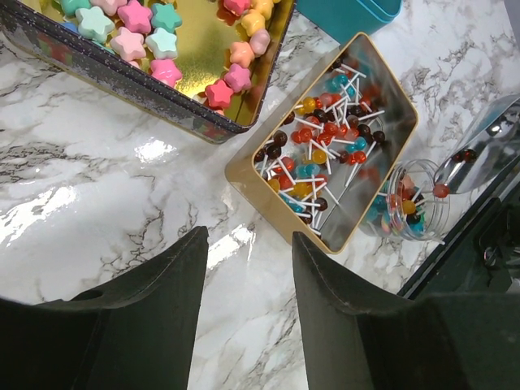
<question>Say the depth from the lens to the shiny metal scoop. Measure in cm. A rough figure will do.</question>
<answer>29</answer>
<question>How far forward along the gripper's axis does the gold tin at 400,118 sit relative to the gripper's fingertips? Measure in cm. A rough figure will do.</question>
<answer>21</answer>
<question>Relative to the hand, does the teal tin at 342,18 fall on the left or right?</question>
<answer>right</answer>
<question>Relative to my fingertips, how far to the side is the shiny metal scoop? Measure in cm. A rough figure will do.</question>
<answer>22 to the right</answer>
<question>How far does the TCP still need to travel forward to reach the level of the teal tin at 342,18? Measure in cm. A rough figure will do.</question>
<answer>27</answer>
